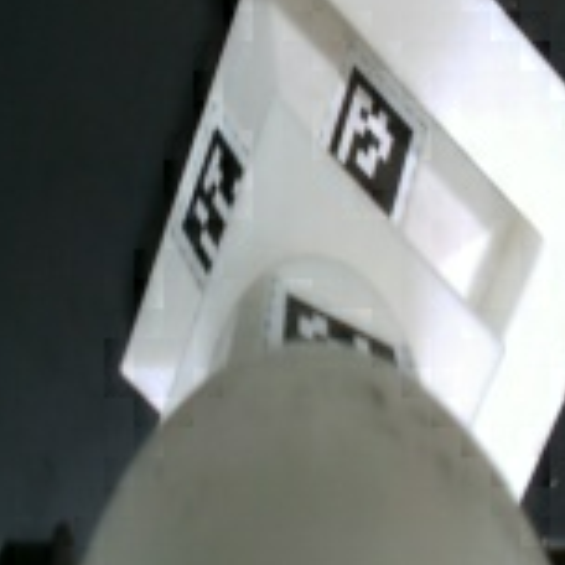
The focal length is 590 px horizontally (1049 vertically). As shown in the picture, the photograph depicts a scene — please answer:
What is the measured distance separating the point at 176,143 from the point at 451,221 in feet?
0.268

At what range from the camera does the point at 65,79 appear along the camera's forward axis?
0.576ft

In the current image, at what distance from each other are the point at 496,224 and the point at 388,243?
0.194 feet

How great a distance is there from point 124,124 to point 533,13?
0.401 ft

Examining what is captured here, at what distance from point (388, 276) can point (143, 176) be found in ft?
0.293

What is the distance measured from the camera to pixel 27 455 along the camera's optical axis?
0.194 metres

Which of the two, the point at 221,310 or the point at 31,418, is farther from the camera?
the point at 31,418

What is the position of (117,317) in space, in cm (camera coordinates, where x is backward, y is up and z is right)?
(-18.7, -0.6, -5.3)

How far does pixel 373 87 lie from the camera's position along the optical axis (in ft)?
0.526

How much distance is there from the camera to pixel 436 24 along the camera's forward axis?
14.3 centimetres

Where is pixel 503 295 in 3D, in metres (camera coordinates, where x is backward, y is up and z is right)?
(-0.163, -0.002, 0.060)

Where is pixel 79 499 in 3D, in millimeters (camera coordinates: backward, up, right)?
(-197, -41, -69)

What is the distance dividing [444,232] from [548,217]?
0.084ft

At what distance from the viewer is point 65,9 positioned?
172mm

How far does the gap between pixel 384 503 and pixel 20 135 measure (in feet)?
0.495

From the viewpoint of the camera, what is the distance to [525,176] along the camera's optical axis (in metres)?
0.150

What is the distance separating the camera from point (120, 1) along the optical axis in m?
0.172

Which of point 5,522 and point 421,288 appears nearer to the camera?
point 421,288

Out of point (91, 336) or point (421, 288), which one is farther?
point (91, 336)

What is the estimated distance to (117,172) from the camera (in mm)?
180

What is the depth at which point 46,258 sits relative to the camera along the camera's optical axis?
0.604ft

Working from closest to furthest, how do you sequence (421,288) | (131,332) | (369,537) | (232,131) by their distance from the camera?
1. (369,537)
2. (421,288)
3. (232,131)
4. (131,332)

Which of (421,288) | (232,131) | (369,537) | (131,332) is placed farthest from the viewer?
(131,332)
